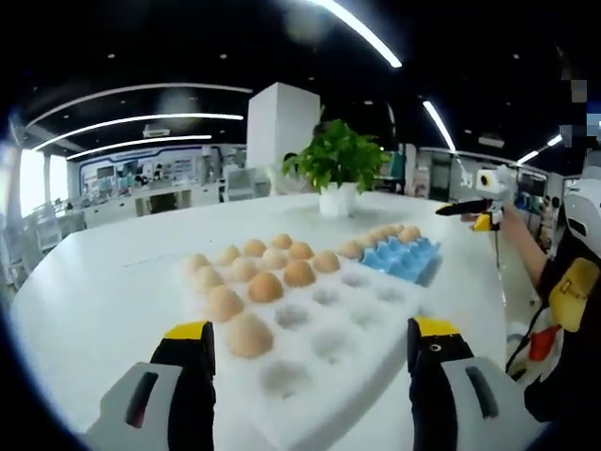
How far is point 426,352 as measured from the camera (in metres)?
0.065

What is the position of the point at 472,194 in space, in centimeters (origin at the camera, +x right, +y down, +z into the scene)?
(467.2, -96.6, 412.9)

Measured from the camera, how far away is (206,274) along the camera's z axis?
0.211 m

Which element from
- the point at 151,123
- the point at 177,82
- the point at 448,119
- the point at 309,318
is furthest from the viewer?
the point at 151,123

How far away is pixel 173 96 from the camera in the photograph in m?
2.596

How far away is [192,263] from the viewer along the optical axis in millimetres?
240

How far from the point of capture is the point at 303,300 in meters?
0.208

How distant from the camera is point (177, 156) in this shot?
15.682 feet

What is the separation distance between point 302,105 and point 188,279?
152.25 inches

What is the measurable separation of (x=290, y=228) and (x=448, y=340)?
1.735 ft

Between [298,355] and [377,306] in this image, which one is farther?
[377,306]

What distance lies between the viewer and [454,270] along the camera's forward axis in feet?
1.045

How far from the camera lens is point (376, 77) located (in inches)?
104.20

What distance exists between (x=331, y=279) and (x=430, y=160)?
20.503 ft

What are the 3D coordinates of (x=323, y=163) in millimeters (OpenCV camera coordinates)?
(55, -221, 642)

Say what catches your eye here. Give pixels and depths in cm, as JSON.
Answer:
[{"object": "egg", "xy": [250, 334], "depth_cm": 13.6}]

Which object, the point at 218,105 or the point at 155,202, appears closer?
the point at 155,202

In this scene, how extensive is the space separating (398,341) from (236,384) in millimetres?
149
